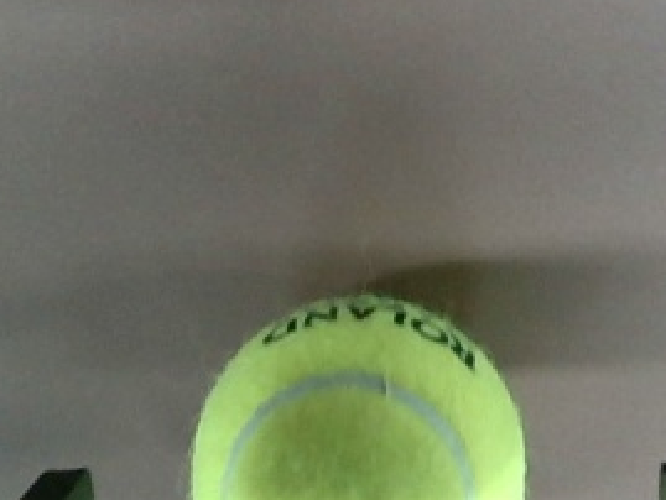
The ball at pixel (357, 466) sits 6.9 in from the camera.
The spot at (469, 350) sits 7.8 in from the camera.
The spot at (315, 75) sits 7.8 in from the camera.
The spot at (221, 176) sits 8.4 in from the camera.
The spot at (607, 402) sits 8.9 in from the camera.
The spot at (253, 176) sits 8.3 in from the camera.
